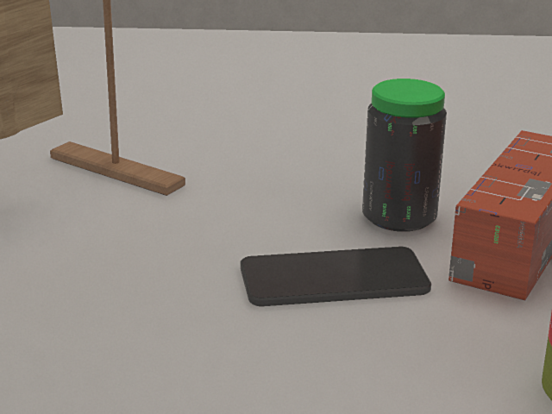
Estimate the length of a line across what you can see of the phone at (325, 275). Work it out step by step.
Actual size ≈ 15.6 cm
Edge pixels: (244, 281), (423, 270)
Size in pixels = √((423 - 244)² + (281 - 270)²) = 179 px
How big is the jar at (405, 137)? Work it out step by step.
Actual size ≈ 14.1 cm
Edge pixels: (400, 230), (409, 79)
Size in pixels = √((409 - 400)² + (230 - 79)²) = 151 px
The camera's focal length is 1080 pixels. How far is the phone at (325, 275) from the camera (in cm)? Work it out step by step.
Depth = focal length · actual size / size in pixels = 1080 · 15.6 / 179 = 94.1 cm
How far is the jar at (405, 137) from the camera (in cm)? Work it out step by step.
Depth = focal length · actual size / size in pixels = 1080 · 14.1 / 151 = 100.8 cm
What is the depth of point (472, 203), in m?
0.904
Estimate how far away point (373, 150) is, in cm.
99.2
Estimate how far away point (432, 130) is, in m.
0.971
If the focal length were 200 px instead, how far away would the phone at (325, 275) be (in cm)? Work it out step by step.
Depth = focal length · actual size / size in pixels = 200 · 15.6 / 179 = 17.4 cm
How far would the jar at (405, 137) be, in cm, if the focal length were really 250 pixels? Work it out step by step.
Depth = focal length · actual size / size in pixels = 250 · 14.1 / 151 = 23.3 cm
